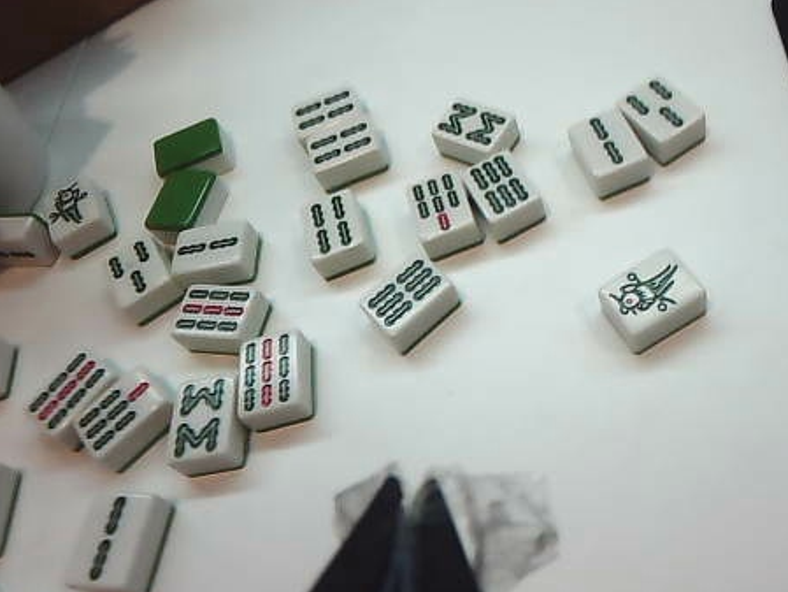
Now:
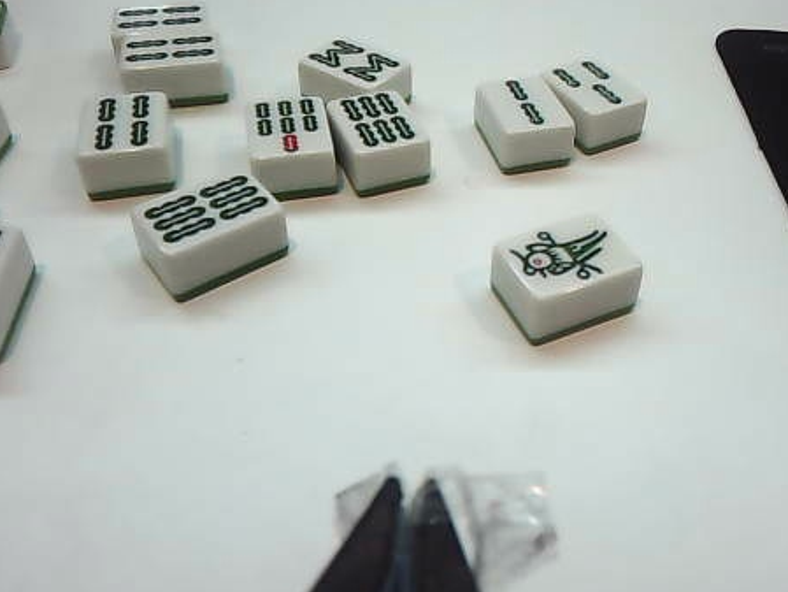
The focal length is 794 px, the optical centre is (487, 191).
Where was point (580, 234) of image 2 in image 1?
[658, 270]
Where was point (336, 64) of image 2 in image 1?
[459, 130]
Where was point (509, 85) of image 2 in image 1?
[593, 124]
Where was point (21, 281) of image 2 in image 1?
[308, 361]
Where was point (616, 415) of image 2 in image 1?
[697, 401]
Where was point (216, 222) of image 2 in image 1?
[413, 303]
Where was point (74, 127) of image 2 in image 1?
[294, 216]
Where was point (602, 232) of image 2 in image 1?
[674, 266]
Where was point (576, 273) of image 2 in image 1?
[657, 306]
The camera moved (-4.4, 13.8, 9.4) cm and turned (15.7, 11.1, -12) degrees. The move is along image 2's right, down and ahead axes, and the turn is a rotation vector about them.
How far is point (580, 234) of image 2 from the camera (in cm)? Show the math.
Match in image 1: (658, 270)
Lens distortion: small
Without the rotation = (658, 270) rotated by (-15.7, -11.1, 12) degrees = (464, 517)
Shift in y = 517 − 234 = 283 px
Pixels from centre = 517 − 191 = 326 px
Depth = (focal length × move down − pixels from centre × move ahead) ÷ shift = (794 × 13.8 − 326 × 9.4) ÷ 283 = (10957.2 − 3064.4) ÷ 283 = 7892.8 ÷ 283 = 27.9 cm
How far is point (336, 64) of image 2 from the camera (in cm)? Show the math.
Match in image 1: (459, 130)
Lens distortion: small
Without the rotation = (459, 130) rotated by (-15.7, -11.1, 12) degrees = (291, 329)
Shift in y = 329 − 64 = 265 px
Pixels from centre = 329 − 191 = 138 px
Depth = (focal length × move down − pixels from centre × move ahead) ÷ shift = (794 × 13.8 − 138 × 9.4) ÷ 265 = (10957.2 − 1297.2) ÷ 265 = 9660 ÷ 265 = 36.5 cm
